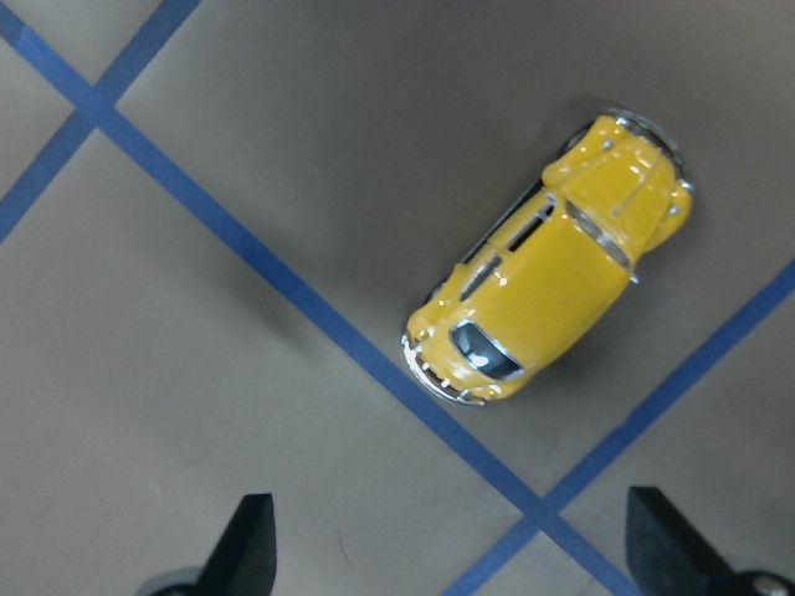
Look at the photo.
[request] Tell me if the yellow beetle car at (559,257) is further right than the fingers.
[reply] Yes.
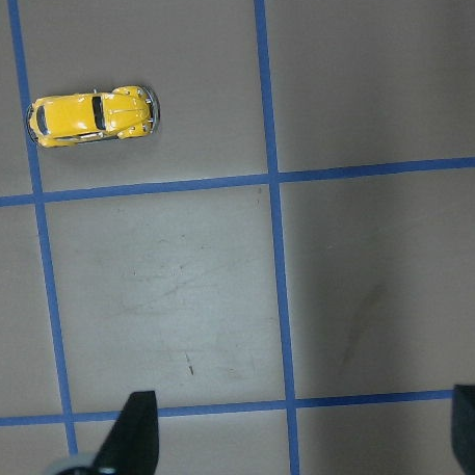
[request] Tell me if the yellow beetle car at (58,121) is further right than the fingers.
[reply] No.
